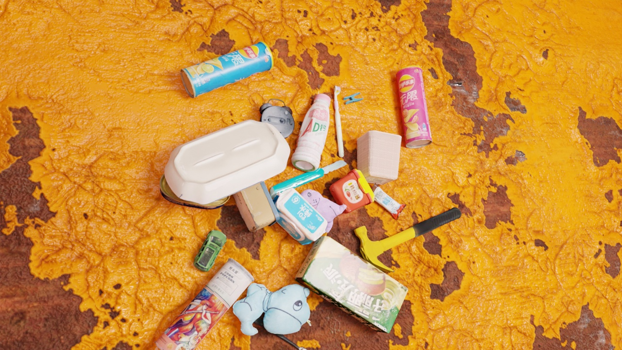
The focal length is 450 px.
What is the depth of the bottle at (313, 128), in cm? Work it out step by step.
Opposite edges: (323, 93), (302, 171)
Physical size across the line of sight ≈ 19.4 cm
Size in pixels = sqrt((323 - 302)^2 + (171 - 93)^2) = 81 px
Depth = focal length * physical size / size in pixels = 450 * 19.4 / 81 = 107.8 cm
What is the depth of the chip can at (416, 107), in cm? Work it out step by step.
Opposite edges: (407, 67), (419, 147)
Physical size across the line of sight ≈ 21.7 cm
Size in pixels = sqrt((419 - 407)^2 + (147 - 67)^2) = 81 px
Depth = focal length * physical size / size in pixels = 450 * 21.7 / 81 = 120.6 cm
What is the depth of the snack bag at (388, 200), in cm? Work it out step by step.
Opposite edges: (372, 187), (403, 208)
Physical size across the line of sight ≈ 9.3 cm
Size in pixels = sqrt((403 - 372)^2 + (208 - 187)^2) = 37 px
Depth = focal length * physical size / size in pixels = 450 * 9.3 / 37 = 113.1 cm
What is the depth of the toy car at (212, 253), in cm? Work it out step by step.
Opposite edges: (220, 231), (199, 269)
Physical size across the line of sight ≈ 9.3 cm
Size in pixels = sqrt((220 - 199)^2 + (269 - 231)^2) = 43 px
Depth = focal length * physical size / size in pixels = 450 * 9.3 / 43 = 97.3 cm
